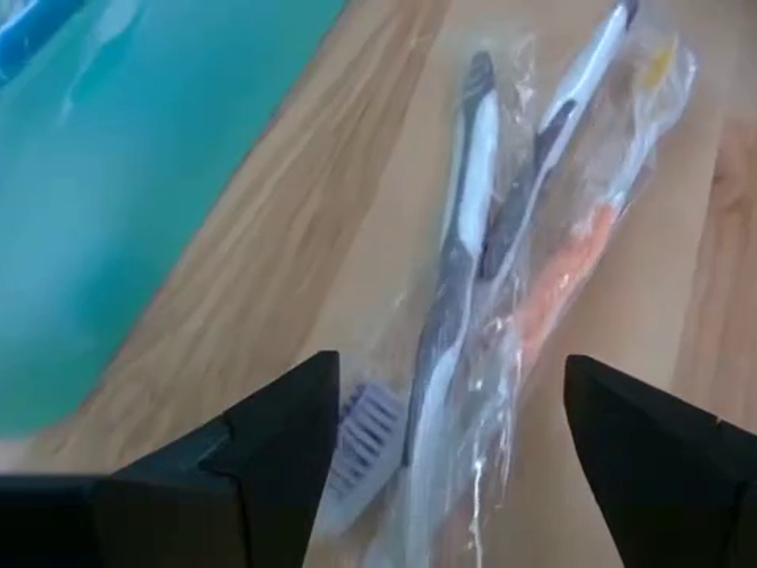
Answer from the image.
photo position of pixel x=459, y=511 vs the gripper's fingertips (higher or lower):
Lower
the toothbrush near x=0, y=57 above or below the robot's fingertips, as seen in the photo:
Above
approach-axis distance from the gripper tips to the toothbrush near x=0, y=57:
7.2 cm
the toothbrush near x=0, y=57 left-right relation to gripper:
Left
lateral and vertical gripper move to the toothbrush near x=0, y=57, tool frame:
Left 13.3 cm / up 6.6 cm
